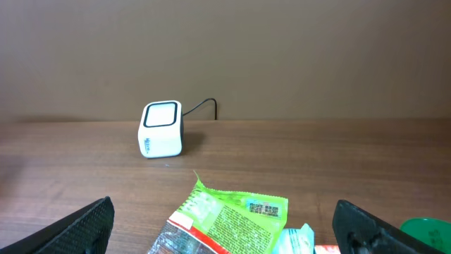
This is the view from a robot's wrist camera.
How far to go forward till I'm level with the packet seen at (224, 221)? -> 11.1 centimetres
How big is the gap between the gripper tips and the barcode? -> 17.1 centimetres
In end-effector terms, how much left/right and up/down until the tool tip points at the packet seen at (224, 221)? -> right 0.1 centimetres / down 12.6 centimetres
